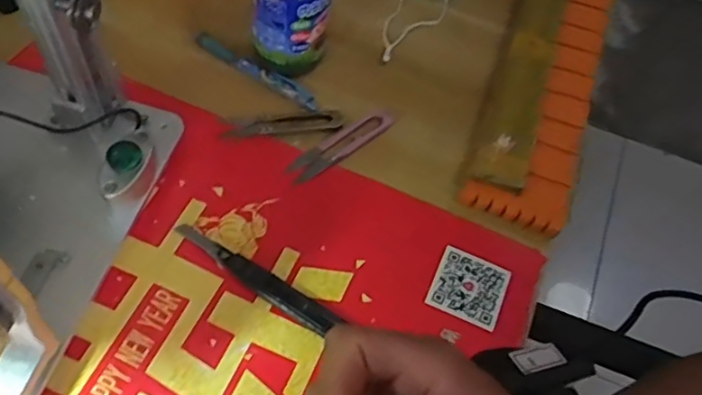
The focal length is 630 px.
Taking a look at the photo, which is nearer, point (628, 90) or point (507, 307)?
point (507, 307)

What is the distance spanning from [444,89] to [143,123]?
252 millimetres

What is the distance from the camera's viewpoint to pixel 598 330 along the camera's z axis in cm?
56.9

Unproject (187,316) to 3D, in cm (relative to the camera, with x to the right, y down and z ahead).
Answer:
(-11.1, 8.0, 42.5)

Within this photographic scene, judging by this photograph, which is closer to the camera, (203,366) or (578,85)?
(203,366)

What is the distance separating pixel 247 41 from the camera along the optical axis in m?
0.56

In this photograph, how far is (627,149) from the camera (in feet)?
4.63

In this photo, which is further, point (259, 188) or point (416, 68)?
point (416, 68)

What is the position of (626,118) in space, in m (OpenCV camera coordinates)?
(0.624, -0.179, 1.420)

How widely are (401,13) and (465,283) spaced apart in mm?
279

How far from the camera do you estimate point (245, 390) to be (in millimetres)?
402

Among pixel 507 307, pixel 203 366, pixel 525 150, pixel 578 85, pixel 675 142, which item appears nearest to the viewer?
pixel 203 366

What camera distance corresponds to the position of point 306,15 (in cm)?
48.9

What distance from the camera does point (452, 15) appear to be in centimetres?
59.6

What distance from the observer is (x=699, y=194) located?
4.657ft

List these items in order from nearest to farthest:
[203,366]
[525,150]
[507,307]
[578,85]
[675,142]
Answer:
[203,366] → [507,307] → [525,150] → [578,85] → [675,142]

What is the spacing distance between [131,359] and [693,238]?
1.40m

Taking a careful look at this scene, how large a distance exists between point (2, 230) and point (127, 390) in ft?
0.47

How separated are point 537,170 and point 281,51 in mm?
230

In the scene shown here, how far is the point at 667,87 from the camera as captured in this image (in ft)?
4.66

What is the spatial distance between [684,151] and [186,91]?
1.29 metres

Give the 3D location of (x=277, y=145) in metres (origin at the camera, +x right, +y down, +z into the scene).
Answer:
(-0.059, -0.042, 0.505)

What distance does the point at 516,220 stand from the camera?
492 millimetres
